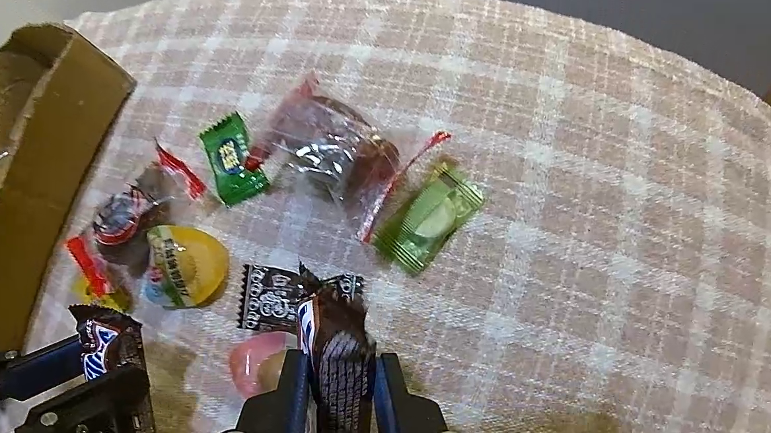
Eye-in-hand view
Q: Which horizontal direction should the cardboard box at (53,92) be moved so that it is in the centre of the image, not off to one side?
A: right
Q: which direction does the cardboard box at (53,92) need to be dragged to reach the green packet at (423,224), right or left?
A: right
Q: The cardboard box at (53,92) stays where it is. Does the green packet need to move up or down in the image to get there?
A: up
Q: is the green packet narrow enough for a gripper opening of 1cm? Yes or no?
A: no
